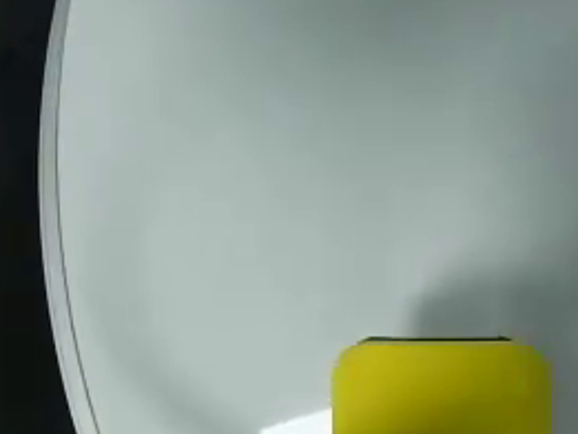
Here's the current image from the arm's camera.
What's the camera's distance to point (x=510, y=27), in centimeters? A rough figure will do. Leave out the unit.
16

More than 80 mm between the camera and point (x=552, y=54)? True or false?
True.

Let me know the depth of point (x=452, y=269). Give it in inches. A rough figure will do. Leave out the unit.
6

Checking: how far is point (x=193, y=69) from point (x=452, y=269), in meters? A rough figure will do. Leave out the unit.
0.15

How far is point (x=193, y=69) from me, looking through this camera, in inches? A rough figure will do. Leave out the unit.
9

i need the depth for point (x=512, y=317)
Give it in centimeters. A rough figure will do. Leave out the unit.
14

